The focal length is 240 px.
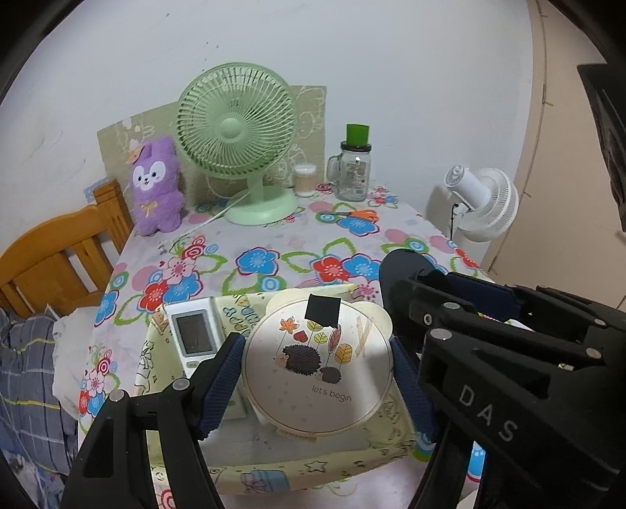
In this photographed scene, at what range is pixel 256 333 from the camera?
0.387 ft

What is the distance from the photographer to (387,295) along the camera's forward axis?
138mm

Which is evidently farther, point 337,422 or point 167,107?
point 167,107

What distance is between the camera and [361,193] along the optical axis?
0.549 m

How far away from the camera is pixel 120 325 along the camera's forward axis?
28.1cm

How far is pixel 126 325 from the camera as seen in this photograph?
0.283 m

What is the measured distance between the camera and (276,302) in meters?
0.130

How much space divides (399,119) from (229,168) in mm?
536

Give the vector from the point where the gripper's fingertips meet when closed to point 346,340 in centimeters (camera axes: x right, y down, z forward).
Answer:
(1.6, -0.2, -1.5)

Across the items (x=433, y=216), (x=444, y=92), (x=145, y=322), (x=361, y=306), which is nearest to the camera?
(x=361, y=306)

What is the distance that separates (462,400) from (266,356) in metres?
0.089

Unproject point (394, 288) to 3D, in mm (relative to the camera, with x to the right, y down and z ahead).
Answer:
(45, 8, 132)

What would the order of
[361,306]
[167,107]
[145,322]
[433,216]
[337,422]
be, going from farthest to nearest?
[433,216], [167,107], [145,322], [361,306], [337,422]

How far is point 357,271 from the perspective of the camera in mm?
376

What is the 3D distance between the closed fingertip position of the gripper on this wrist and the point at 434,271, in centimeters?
8.1

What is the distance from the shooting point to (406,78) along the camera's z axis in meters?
0.491

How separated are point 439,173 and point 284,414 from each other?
929 millimetres

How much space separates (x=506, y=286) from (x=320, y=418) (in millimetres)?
118

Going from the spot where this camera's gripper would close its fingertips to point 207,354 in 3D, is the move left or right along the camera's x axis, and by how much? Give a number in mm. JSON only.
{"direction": "left", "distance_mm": 92}

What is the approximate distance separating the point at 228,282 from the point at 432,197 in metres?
0.822

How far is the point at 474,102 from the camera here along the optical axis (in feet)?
1.892

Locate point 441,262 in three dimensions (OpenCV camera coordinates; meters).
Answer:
(0.231, -0.021, 0.399)

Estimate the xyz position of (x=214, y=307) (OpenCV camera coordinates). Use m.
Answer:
(-0.086, 0.029, 0.191)

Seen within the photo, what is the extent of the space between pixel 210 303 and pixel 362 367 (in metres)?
0.135

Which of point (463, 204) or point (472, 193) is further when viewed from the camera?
point (463, 204)

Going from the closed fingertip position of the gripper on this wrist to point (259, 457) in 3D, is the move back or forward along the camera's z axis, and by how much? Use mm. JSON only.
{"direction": "forward", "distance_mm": 43}
